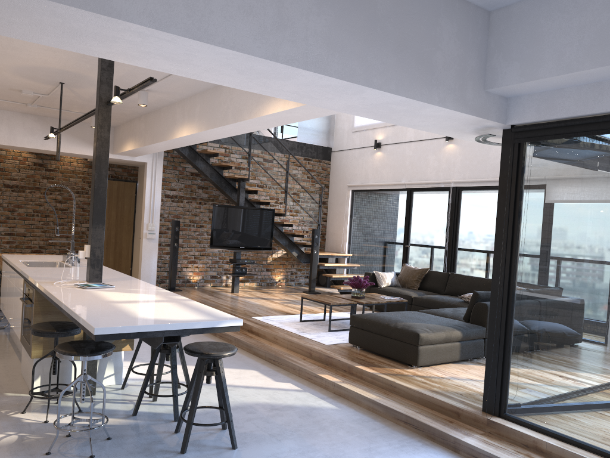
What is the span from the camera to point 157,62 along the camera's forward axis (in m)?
2.71

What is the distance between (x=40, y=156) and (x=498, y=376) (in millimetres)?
8923

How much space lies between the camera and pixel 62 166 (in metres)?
9.89

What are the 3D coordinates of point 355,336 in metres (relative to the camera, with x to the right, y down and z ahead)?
(0.53, 1.05, 5.58)

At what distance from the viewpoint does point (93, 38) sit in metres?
2.39

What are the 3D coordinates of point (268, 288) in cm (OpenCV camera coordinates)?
(-69, 99, 1012)

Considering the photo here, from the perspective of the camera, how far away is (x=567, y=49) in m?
3.04

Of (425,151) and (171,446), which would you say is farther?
(425,151)

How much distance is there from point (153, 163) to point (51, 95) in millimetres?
2654

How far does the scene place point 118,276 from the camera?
15.4ft

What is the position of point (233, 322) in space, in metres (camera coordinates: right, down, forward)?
(-0.41, 0.48, 3.01)

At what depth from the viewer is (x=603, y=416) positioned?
320 centimetres

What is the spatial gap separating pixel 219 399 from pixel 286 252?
23.5 ft

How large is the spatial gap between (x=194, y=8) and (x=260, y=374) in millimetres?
3638

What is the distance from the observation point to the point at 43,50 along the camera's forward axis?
4.71 m

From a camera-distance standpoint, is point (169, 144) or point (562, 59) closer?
point (562, 59)

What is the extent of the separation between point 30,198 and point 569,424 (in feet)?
30.7

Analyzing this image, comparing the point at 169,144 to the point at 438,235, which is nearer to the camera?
the point at 169,144

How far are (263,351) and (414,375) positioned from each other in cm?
174

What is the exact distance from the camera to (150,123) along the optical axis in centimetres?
723

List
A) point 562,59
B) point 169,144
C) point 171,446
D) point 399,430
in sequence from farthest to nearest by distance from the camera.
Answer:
point 169,144 > point 399,430 > point 171,446 > point 562,59

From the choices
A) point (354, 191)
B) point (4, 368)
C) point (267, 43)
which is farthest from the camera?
point (354, 191)

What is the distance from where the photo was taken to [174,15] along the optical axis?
2.26m
